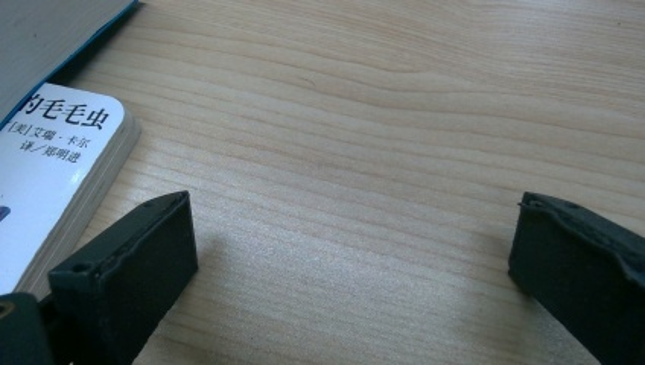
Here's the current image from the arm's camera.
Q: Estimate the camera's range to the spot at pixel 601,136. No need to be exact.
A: Maybe 11 cm.
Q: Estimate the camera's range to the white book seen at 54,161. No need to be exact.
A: Maybe 10 cm.
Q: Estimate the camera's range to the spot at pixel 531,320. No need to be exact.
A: Maybe 9 cm.
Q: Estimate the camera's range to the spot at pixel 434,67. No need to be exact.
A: Maybe 13 cm.
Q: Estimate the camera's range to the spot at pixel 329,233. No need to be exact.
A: Maybe 10 cm.
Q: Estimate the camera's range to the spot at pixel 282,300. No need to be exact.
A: Maybe 9 cm.
